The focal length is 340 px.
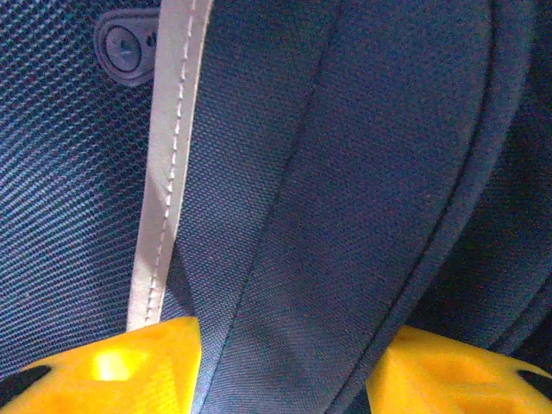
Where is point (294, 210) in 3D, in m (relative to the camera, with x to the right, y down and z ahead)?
(0.004, 0.001, 0.075)

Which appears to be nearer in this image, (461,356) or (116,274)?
(461,356)

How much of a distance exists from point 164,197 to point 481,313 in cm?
8.1

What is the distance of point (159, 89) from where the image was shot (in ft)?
0.241

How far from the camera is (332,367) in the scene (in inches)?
3.17

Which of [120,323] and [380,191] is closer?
[380,191]

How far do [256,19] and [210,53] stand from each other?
0.037 ft

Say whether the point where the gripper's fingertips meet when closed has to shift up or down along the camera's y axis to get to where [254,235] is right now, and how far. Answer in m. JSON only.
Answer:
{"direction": "up", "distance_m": 0.023}

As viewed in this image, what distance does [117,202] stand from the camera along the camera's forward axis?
90mm

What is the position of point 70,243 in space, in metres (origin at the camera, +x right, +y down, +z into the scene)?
(-0.061, 0.011, 0.099)

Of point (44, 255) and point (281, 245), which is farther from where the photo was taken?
point (44, 255)

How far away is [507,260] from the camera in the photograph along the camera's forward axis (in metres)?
0.074

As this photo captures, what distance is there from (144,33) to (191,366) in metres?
0.079

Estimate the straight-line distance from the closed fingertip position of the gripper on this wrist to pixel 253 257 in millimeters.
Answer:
23

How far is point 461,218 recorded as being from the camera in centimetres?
6.3

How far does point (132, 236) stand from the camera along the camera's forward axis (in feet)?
0.300

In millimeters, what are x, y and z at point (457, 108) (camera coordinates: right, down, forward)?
(31, -17, 57)

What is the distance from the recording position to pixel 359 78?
0.203 ft

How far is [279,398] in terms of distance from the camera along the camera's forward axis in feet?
0.303

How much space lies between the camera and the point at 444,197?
6.1 centimetres

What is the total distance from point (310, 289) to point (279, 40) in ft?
0.175

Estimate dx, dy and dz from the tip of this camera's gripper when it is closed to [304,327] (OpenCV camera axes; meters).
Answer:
(0.006, -0.001, -0.014)

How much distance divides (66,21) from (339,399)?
10.9 centimetres

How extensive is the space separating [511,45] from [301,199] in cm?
4.5

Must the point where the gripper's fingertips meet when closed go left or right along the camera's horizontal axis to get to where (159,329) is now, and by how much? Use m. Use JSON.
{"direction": "left", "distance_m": 0.029}
